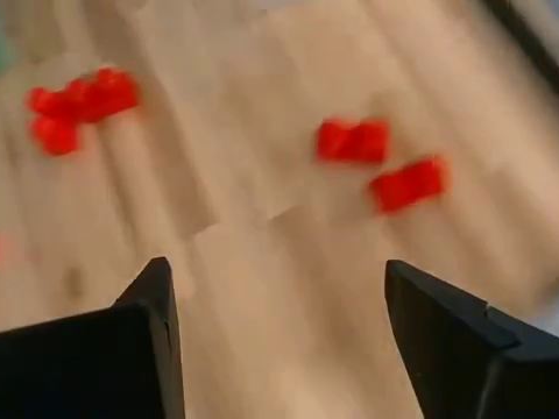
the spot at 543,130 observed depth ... 323 millimeters
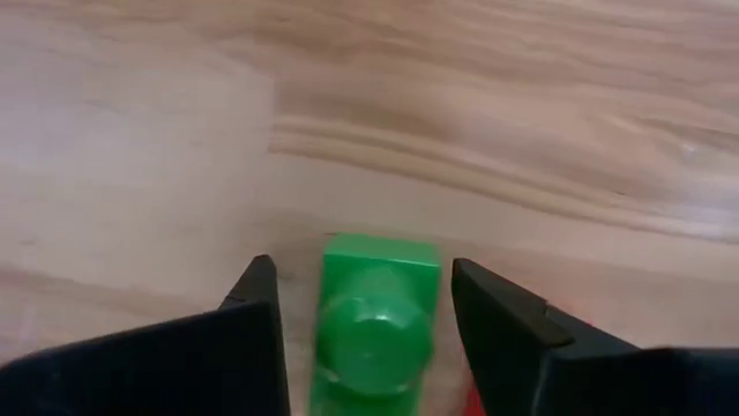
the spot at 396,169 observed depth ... 111 millimeters
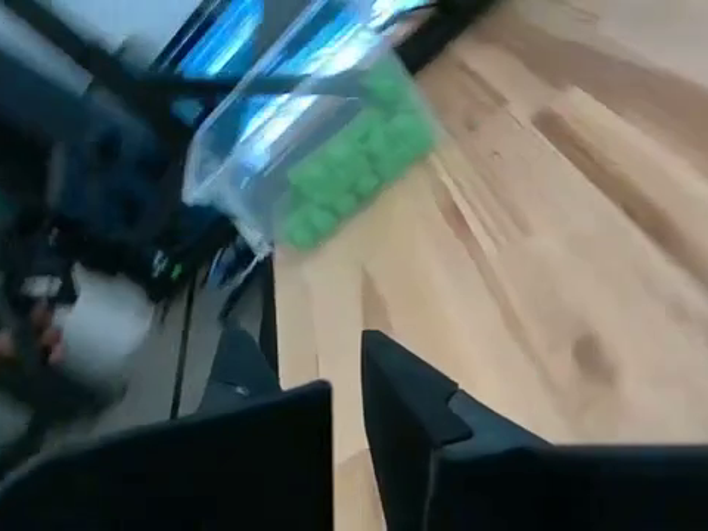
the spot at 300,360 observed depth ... 461 millimeters
